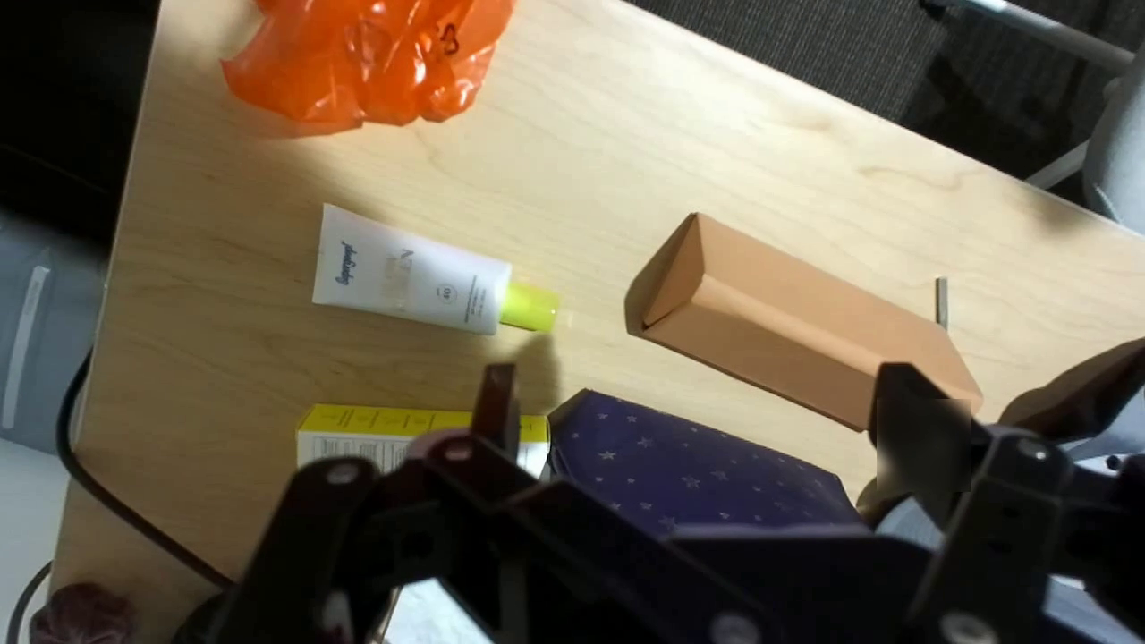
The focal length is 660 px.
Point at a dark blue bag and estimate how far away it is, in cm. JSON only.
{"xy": [689, 461], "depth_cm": 33.5}
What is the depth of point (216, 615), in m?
0.391
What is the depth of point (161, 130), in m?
0.320
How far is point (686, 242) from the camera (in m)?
0.341
